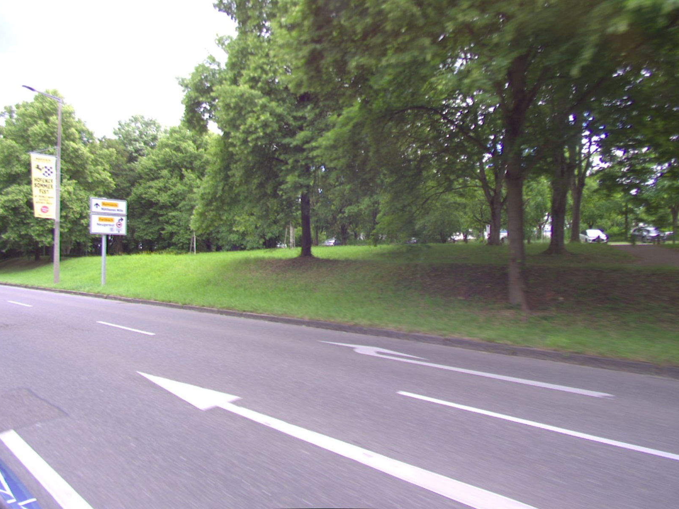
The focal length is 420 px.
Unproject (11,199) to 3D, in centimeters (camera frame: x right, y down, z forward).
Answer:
(-2879, -470, 3644)

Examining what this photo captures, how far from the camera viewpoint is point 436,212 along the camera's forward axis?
34006 millimetres

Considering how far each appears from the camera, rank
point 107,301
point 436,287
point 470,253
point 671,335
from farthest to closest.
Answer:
point 470,253, point 107,301, point 436,287, point 671,335

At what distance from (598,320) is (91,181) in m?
49.3

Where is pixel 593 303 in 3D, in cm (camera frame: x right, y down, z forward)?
(577, 108, 977)

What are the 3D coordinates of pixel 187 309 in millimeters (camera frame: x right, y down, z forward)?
(-4659, 1629, 12875)

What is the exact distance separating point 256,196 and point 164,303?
25.3 ft

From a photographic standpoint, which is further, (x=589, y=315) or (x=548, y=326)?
(x=589, y=315)

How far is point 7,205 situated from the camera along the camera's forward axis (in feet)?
119

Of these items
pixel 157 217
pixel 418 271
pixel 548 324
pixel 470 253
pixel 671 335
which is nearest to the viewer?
pixel 671 335

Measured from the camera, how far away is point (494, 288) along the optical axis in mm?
11639

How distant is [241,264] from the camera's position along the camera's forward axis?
20600mm

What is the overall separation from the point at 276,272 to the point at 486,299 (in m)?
9.47

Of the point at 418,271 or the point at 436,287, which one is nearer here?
the point at 436,287

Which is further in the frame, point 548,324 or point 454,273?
point 454,273

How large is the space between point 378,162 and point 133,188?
49.7 metres

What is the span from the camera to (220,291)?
50.8 ft

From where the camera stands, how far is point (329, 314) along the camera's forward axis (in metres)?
10.1

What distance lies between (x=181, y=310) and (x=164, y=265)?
13.4 metres

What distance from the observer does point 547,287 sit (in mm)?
10959

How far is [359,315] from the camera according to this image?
9.76m

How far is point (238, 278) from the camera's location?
1850cm

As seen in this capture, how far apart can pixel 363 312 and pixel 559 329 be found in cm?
406
